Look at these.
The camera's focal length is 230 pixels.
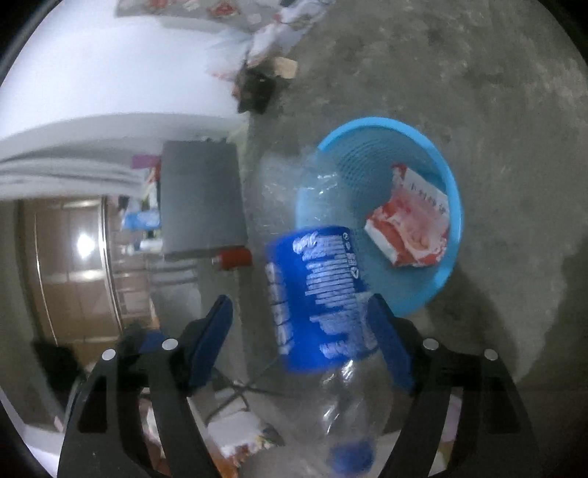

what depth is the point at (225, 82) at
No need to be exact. 86 centimeters
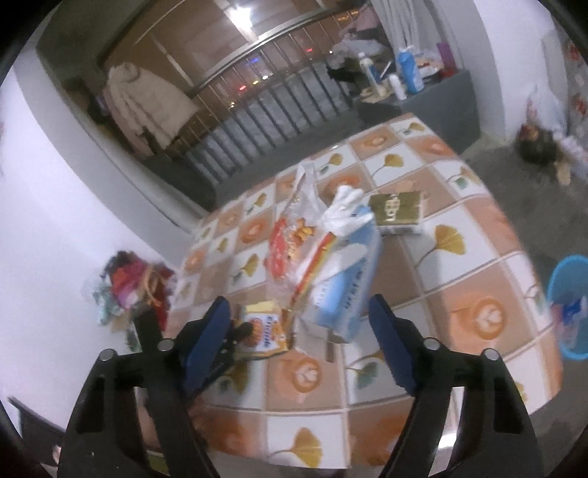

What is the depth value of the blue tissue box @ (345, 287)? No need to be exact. 18 centimeters
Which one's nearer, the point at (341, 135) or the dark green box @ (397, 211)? the dark green box @ (397, 211)
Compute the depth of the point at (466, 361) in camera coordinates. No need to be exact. 6 centimeters
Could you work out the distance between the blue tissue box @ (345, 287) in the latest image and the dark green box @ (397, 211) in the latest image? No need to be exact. 13 centimeters
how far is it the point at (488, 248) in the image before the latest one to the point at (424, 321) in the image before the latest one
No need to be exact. 20 centimeters
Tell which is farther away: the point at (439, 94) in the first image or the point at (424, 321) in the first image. the point at (424, 321) in the first image
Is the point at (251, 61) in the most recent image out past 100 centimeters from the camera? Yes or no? yes
